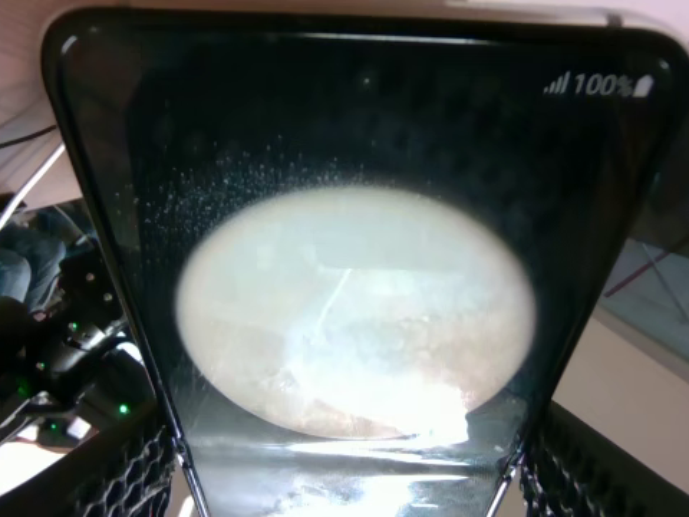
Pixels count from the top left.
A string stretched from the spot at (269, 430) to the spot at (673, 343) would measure 131.6 inches.
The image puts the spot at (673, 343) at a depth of 107.6 inches.
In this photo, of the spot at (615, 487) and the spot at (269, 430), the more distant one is the spot at (269, 430).
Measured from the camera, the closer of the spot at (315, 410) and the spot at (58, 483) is the spot at (58, 483).
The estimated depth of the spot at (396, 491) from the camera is 4.1 inches.
